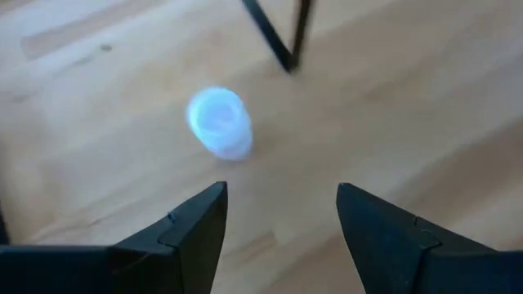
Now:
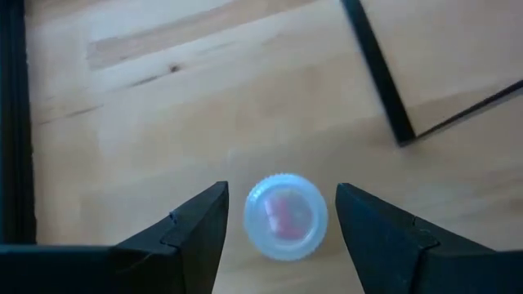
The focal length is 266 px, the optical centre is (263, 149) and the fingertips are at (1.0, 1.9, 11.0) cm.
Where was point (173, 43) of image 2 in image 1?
[101, 28]
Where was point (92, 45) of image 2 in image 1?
[26, 39]
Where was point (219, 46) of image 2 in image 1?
[140, 25]
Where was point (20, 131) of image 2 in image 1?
out of view
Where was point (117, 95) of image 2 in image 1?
[57, 76]
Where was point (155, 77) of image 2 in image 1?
[90, 58]
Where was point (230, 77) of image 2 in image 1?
[153, 48]
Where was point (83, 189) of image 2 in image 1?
[39, 157]
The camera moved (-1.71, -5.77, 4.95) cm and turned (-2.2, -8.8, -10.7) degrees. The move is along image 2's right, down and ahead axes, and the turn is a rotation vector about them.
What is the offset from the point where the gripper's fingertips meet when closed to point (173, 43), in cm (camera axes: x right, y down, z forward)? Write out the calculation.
Match in image 1: (101, 28)
Lens distortion: small
With the camera's turn undone = (101, 28) rotated by (2.2, 8.8, 10.7) degrees = (174, 1)
Parallax in y = 1 - 43 = -42 px
Pixels from centre = 1 - 149 = -148 px
Depth = (focal length · move down - pixels from centre · move ahead) / parallax = (266 · (-5.77) - (-148) · 4.95) / (-42) = (-1534.82 - (-732.6)) / (-42) = -802.22 / (-42) = 19.1 cm
Right of the camera = (x - centre x) · depth / focal length = (173 - 263) · 19.1 / 266 = -6.5 cm
Down from the camera = (y - centre y) · depth / focal length = (43 - 149) · 19.1 / 266 = -7.6 cm
Offset = (right, down, depth) - fingertips = (-6.5, -7.6, 19.1) - (1.0, 1.9, 11.0) = (-7.5, -9.5, 8.1) cm
Would the fingertips close on that exact spot? no
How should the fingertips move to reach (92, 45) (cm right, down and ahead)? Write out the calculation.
Match in image 1: (26, 39)
Lens distortion: small
With the camera's turn undone = (26, 39) rotated by (2.2, 8.8, 10.7) degrees = (109, 4)
Parallax in y = 4 - 45 = -41 px
Pixels from centre = 4 - 149 = -145 px
Depth = (focal length · move down - pixels from centre · move ahead) / parallax = (266 · (-5.77) - (-145) · 4.95) / (-41) = (-1534.82 - (-717.75)) / (-41) = -817.07 / (-41) = 19.9 cm
Right of the camera ≈ -13.0 cm
Down from the camera ≈ -7.9 cm
Offset = (right, down, depth) - fingertips = (-13.0, -7.9, 19.9) - (1.0, 1.9, 11.0) = (-14.0, -9.8, 8.9) cm
Would the fingertips close on that exact spot? no
